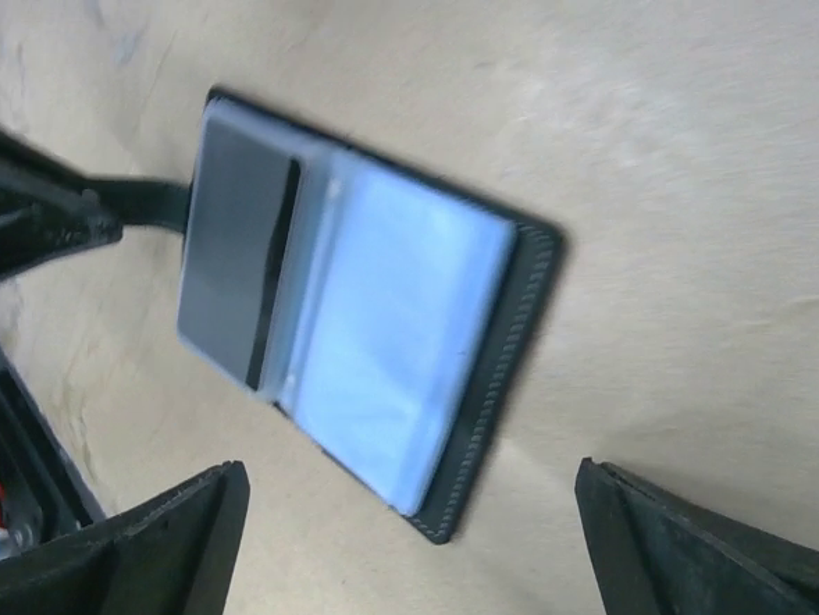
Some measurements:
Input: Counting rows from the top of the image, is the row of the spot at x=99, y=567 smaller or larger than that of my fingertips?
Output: larger
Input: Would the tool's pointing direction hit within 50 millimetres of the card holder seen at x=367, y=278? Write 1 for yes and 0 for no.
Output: 1
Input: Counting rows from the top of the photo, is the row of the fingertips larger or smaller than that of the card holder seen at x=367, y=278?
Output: larger
